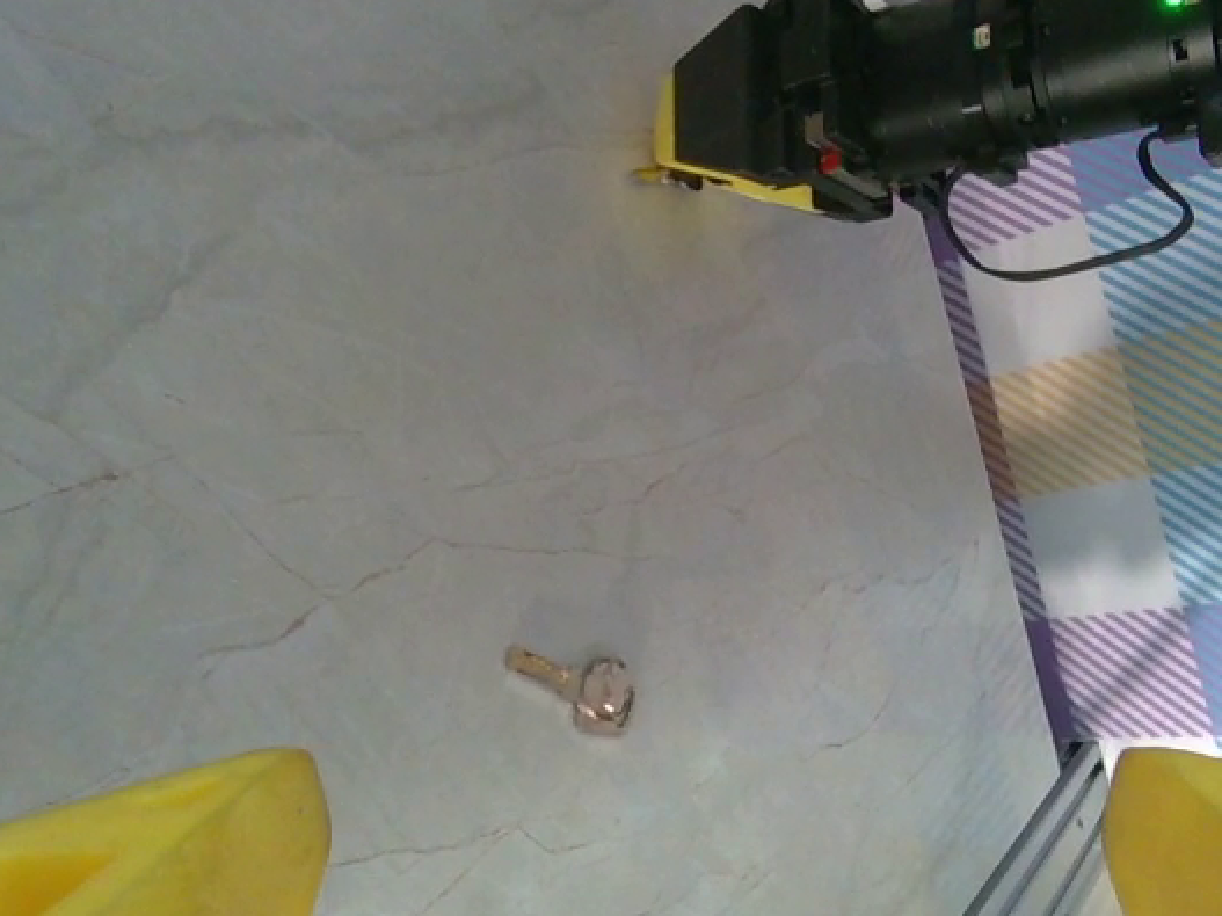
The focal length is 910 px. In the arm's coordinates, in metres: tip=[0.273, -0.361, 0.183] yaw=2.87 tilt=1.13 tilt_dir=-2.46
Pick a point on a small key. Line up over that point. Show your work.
Small key: pixel (599, 689)
Where the gripper would land: (107, 806)
Offset right in the picture ≈ 0.135 m
Offset up in the picture ≈ 0.036 m
Picture right, in the arm's axes = (cos(yaw), sin(yaw)) = (cos(2.87), sin(2.87)) = (-0.963, 0.268)
Picture up, in the arm's axes = (-sin(yaw), cos(yaw)) = (-0.268, -0.963)
Move = offset right × picture right + offset up × picture up = 0.135 × (-0.963, 0.268) + 0.036 × (-0.268, -0.963) = (-0.140, 0.002) m
Goal = tip + move = (0.273, -0.361) + (-0.140, 0.002) = (0.133, -0.359) m
Distance to move = √((-0.140)² + 0.002²) = 0.140 m
Lined up before the move (within 0.02 m)? 0.140 ≥ 0.02, so no
